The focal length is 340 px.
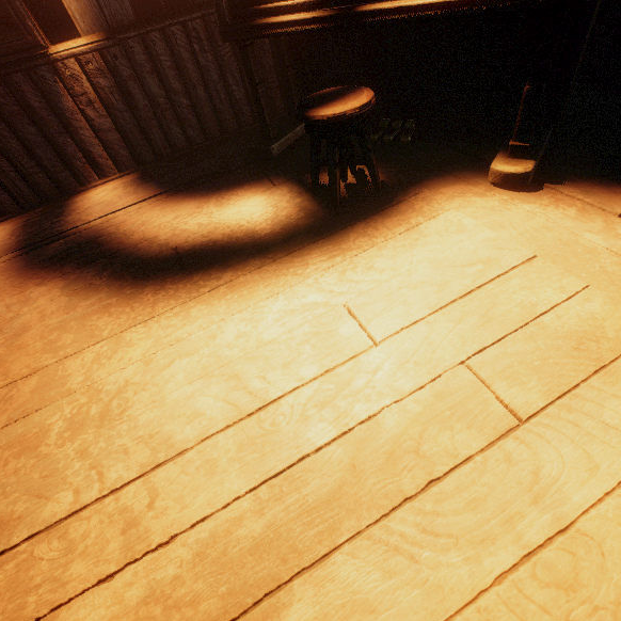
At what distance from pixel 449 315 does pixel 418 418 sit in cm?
45

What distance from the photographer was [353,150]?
2.03 meters

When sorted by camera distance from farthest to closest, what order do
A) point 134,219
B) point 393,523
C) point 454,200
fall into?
point 134,219
point 454,200
point 393,523

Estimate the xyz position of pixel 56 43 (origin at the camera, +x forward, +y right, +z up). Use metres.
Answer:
(2.35, -1.67, 1.76)

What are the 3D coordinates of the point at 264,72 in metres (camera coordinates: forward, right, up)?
(2.92, -0.38, 2.00)

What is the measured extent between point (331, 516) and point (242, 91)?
126 inches

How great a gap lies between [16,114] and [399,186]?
2.65 m

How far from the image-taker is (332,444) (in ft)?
3.47

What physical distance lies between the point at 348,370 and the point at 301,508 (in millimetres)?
464

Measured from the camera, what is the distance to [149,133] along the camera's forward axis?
2.83 m

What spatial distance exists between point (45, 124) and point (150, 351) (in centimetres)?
219

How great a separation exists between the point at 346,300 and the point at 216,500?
87 cm

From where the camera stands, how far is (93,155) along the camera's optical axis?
276cm

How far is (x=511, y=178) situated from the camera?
1.72 metres

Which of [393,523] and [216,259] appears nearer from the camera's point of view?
[393,523]

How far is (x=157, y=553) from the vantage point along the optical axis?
0.95 meters

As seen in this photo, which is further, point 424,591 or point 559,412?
point 559,412

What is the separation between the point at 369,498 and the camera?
933 mm

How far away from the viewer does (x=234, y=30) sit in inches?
82.4

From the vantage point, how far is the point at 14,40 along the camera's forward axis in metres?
2.21

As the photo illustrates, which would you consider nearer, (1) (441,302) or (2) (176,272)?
(1) (441,302)

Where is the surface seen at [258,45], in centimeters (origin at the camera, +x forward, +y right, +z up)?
(279, -41, 213)

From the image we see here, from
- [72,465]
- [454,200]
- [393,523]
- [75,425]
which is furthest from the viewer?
[454,200]
